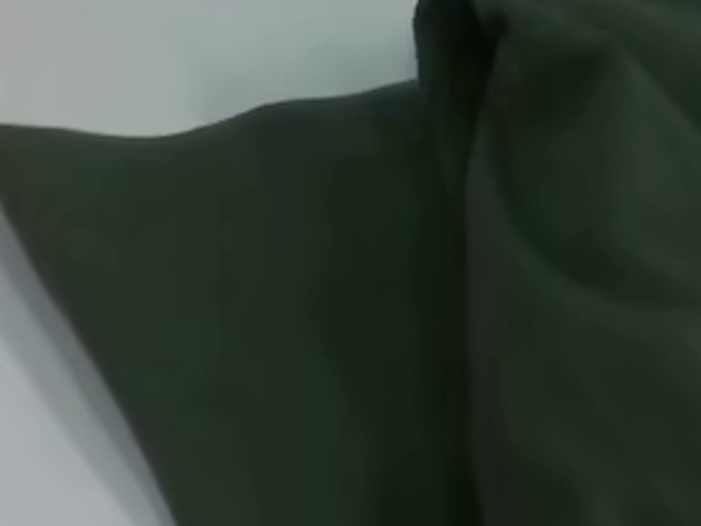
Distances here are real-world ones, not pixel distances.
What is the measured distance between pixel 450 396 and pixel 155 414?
5.1cm

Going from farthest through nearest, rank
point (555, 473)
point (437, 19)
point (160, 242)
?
point (437, 19)
point (160, 242)
point (555, 473)

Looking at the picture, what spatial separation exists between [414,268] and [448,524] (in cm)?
6.0

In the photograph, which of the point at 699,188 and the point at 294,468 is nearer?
the point at 294,468

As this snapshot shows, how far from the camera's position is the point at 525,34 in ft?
1.066

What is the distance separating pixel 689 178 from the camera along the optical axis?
0.310 m

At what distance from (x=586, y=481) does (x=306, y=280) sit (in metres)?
0.068

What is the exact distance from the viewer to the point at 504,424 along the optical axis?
26.1 centimetres

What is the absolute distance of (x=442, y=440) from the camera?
0.867 feet

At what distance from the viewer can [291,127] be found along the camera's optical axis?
318mm

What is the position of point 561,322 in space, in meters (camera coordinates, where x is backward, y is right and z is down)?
(-0.274, 0.037, 0.010)

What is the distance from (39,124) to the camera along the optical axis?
31.4 centimetres

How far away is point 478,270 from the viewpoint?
11.27 inches

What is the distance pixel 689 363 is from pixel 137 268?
0.327 feet

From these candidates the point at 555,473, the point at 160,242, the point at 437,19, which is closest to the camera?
the point at 555,473

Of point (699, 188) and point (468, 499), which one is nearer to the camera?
point (468, 499)

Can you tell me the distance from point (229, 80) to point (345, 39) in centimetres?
3.3

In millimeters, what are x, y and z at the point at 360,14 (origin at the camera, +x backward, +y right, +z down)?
(-365, 2, -58)

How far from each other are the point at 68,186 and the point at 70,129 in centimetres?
2.1

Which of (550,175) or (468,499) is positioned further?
(550,175)

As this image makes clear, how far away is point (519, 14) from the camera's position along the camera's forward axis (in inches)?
12.82

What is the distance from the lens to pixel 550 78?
0.323 meters

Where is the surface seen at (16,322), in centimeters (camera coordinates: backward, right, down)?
(-27.2, -5.8, 1.0)
